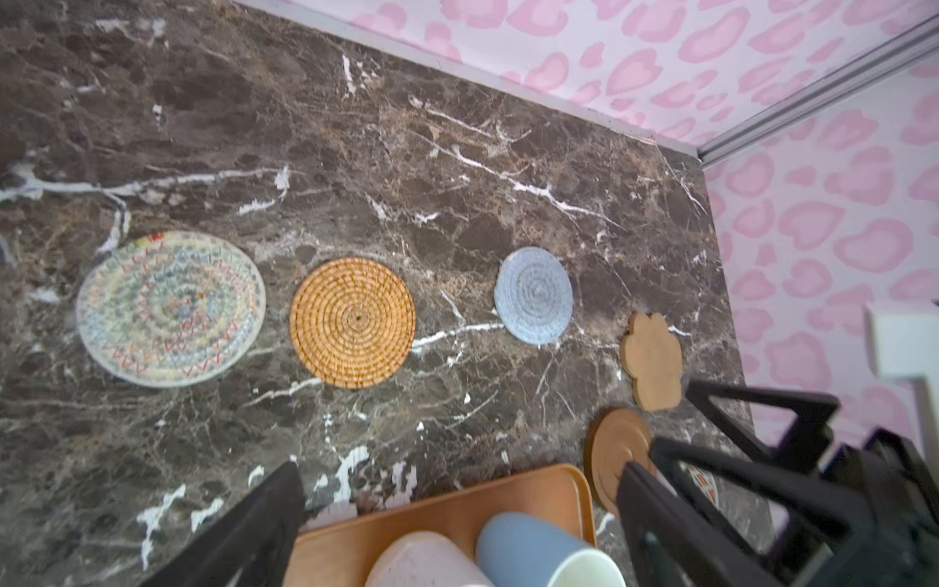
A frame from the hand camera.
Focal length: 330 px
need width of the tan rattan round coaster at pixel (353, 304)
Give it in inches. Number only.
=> 4.1
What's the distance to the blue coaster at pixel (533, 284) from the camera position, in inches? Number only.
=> 14.8
